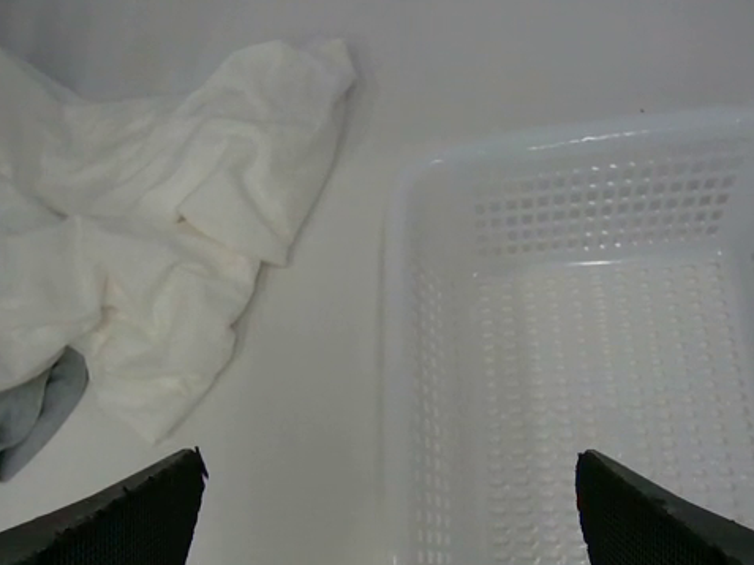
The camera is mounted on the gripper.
<question>How far apart sideways are the gripper tips and the white basket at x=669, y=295, and in what direction in meters?</question>
<answer>0.192 m to the right</answer>
<question>How far forward is the white basket, measured from the fingertips along where the gripper points in meters?</question>
<answer>Around 0.238 m</answer>
<question>Looking at the image, does the white garment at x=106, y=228 sit to the right of the end effector?</question>
<answer>No</answer>
